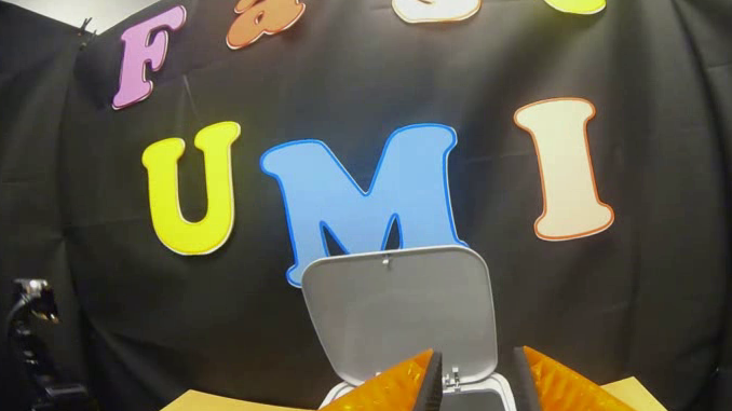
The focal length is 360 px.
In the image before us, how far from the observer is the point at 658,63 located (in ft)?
1.520

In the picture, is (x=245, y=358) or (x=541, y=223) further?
(x=245, y=358)

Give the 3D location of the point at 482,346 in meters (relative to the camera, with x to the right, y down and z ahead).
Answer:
(0.112, 0.171, 0.322)

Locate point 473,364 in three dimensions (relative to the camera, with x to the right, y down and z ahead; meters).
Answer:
(0.105, 0.197, 0.328)

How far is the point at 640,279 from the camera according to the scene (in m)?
0.491

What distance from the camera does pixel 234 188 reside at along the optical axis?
0.643 metres

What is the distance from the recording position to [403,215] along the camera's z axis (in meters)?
0.573

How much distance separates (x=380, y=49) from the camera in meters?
0.584

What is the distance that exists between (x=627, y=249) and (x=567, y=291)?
15.1 cm

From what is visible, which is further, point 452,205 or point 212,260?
point 212,260

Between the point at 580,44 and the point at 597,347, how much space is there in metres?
0.698

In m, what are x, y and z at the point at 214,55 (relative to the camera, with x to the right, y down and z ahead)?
(-0.379, -0.369, 0.669)

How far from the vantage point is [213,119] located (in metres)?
0.660

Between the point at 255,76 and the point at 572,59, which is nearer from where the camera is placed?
the point at 572,59

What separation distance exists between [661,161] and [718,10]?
46.5cm

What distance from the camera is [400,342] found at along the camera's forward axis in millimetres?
339

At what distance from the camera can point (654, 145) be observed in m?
0.477

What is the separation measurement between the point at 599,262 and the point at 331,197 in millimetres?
499

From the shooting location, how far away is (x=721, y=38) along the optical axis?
0.346 m

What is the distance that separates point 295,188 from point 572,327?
586 millimetres

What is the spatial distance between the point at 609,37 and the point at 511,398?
741 mm
